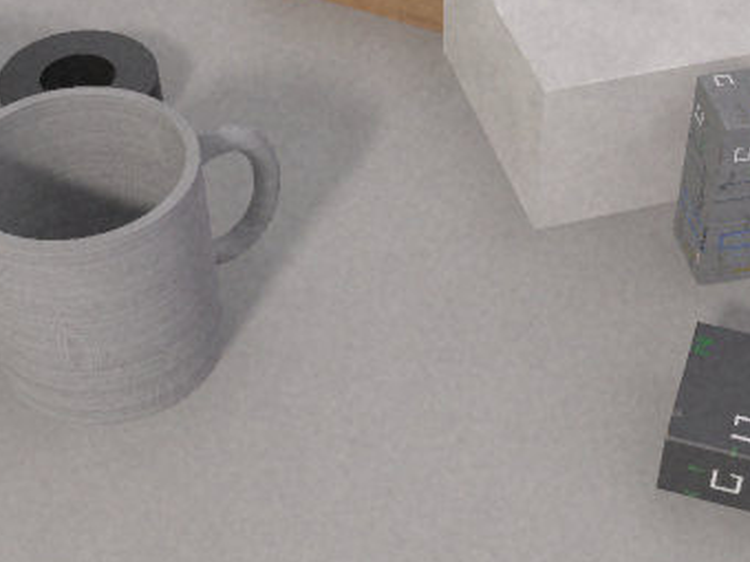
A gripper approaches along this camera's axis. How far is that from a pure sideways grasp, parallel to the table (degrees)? around 45 deg
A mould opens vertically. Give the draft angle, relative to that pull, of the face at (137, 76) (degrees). around 90 deg
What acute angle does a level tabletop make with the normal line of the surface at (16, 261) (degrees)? around 0 deg
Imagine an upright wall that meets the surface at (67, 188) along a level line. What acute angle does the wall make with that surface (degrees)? around 0 deg
